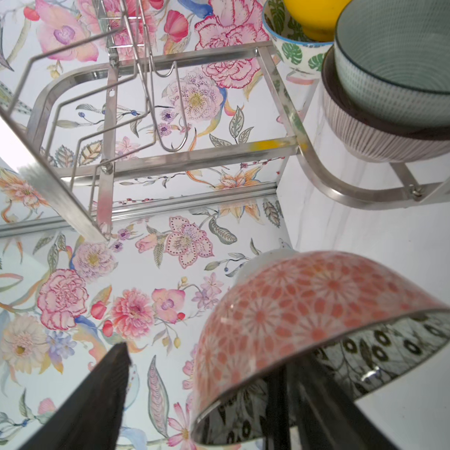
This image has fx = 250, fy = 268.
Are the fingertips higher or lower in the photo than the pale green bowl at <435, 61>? lower
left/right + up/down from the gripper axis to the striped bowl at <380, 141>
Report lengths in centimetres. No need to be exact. 11 centimeters right, 5 centimeters up
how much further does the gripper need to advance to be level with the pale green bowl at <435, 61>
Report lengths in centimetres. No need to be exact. 14 centimeters
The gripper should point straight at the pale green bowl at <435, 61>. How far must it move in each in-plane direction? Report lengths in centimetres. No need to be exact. 17 centimeters right, 10 centimeters up
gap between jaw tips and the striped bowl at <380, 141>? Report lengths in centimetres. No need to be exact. 16 centimeters
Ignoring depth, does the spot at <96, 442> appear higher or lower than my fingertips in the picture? lower
